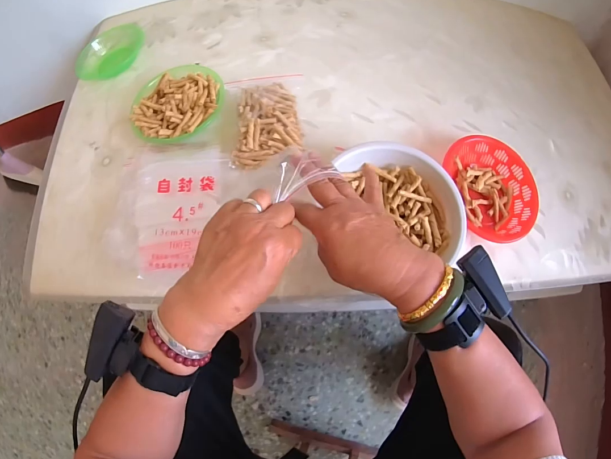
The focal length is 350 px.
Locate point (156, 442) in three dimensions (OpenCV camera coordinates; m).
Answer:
(-0.132, 0.196, 0.257)

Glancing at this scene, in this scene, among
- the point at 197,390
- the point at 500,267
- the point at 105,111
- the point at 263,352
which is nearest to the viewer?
the point at 197,390

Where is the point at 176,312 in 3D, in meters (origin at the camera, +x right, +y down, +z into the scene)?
(-0.103, 0.067, 0.263)

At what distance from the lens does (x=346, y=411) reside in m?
0.80

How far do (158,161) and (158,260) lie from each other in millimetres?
163

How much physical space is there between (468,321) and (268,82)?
1.519 feet

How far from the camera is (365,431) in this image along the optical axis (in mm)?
775

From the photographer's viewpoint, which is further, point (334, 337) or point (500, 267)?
point (334, 337)

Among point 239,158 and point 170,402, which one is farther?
point 239,158

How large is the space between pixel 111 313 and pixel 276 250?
0.15 m

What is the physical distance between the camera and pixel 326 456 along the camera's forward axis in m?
0.75

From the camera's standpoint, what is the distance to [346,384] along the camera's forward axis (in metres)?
0.82

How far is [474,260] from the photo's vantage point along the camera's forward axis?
298 mm

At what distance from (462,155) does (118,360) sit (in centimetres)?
51.9

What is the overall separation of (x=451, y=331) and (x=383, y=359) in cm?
62.8

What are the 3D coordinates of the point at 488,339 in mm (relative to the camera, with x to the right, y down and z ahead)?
(171, 96, 278)

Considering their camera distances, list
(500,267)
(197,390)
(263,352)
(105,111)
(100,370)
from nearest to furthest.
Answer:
1. (100,370)
2. (197,390)
3. (500,267)
4. (105,111)
5. (263,352)

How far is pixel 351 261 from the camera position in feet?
0.96

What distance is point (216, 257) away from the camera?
0.27 m

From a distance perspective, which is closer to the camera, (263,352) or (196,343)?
(196,343)

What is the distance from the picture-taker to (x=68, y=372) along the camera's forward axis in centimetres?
82.7

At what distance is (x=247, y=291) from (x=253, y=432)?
2.250 ft

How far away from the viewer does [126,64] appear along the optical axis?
595 mm
